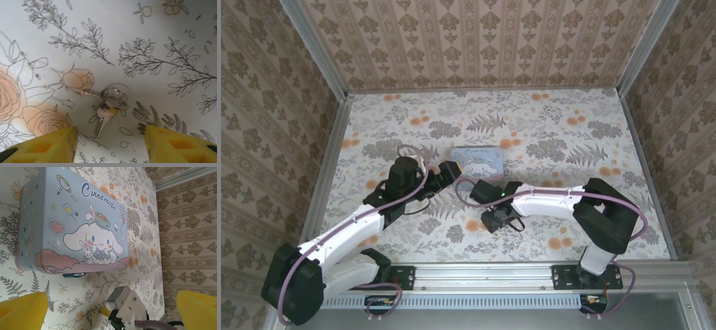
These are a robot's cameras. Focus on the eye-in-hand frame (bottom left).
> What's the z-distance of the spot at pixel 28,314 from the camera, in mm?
74
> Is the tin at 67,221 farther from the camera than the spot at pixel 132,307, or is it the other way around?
spot at pixel 132,307
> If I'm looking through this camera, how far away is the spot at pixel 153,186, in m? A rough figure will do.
0.74
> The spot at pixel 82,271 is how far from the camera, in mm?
165
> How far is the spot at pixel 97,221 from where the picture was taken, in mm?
198
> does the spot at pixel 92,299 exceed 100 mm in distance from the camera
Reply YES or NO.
YES
